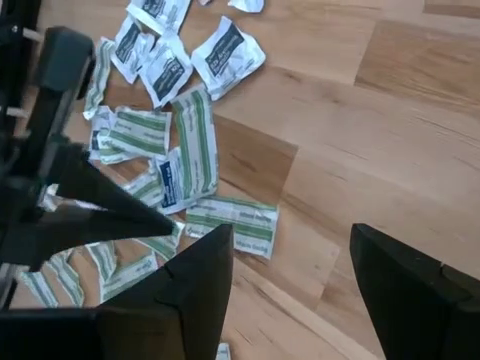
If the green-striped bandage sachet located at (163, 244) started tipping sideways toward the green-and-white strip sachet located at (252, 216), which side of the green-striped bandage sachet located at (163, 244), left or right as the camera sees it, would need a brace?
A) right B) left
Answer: A)
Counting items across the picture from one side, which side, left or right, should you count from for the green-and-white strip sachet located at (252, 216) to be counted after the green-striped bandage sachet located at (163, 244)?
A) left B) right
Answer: A)
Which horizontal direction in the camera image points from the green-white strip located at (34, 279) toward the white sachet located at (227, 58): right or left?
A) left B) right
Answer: B)
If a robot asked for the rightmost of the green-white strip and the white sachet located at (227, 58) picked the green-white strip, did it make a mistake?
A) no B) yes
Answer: B)
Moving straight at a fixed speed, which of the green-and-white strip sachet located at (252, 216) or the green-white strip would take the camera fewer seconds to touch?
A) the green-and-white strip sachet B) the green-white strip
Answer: A)
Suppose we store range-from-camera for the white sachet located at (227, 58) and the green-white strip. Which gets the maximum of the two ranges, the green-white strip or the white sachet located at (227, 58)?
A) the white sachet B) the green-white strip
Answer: B)
